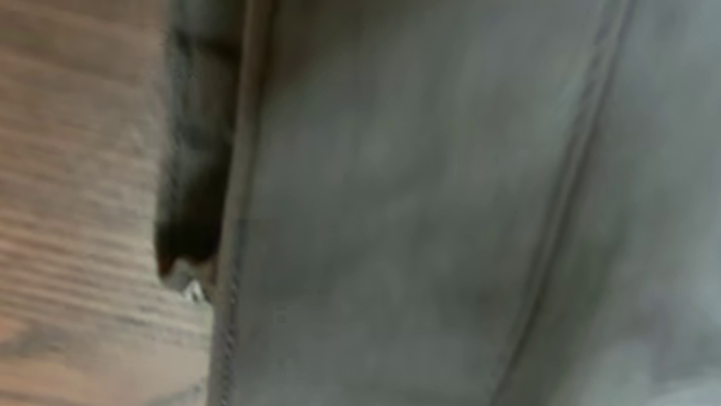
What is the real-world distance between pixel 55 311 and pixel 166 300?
0.075 ft

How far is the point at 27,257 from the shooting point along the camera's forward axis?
0.419 feet

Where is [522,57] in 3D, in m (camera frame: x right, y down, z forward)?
(0.025, -0.022, 0.111)

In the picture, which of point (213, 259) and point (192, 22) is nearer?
point (192, 22)

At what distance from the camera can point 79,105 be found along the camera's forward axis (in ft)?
0.37

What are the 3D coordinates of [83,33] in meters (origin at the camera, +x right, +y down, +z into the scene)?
(-0.041, -0.025, 0.106)

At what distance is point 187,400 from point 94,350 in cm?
2.2

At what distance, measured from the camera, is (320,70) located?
0.366 ft

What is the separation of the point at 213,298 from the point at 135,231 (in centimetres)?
2.0

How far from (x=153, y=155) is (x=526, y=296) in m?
0.07

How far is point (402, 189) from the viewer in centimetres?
12.3

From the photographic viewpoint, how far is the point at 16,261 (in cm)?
12.8

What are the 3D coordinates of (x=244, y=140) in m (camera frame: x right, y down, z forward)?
(-0.019, -0.010, 0.116)

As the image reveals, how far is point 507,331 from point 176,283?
0.07 m

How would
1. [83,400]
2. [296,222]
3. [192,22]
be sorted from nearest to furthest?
[192,22], [296,222], [83,400]

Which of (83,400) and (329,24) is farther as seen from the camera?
(83,400)

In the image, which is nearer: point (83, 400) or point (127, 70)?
point (127, 70)

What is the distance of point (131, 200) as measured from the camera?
0.396 ft

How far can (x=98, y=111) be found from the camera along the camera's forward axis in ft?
0.37

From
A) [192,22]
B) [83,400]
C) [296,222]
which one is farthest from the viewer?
[83,400]

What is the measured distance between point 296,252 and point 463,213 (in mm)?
31

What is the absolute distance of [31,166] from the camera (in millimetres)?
118

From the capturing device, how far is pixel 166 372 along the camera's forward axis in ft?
0.47
